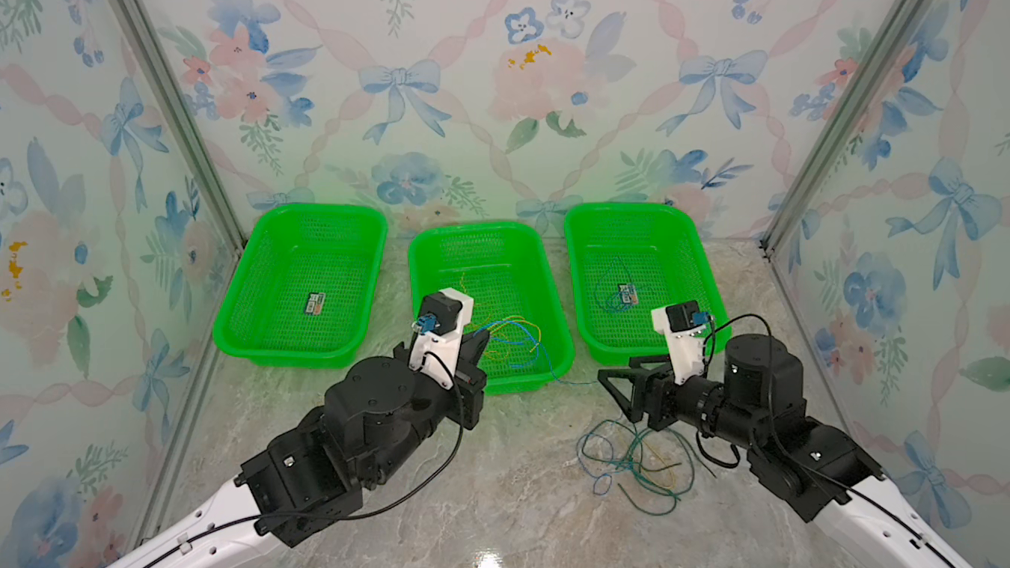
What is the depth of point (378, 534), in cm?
85.0
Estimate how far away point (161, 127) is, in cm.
99.1
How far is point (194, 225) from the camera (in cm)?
110.9
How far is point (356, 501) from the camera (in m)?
0.482
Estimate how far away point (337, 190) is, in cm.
115.9
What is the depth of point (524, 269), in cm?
117.0
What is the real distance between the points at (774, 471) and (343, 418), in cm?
40.6
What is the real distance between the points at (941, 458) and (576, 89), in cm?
81.2
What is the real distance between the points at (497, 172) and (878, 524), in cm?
84.8
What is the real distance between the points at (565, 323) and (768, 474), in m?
0.476
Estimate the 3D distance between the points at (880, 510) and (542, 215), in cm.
85.1
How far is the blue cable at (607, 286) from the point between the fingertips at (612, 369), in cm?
44.4
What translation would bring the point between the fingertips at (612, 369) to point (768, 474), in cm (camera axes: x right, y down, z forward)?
10.1, 7.7, -19.9
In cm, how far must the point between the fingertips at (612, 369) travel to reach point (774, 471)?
24.1
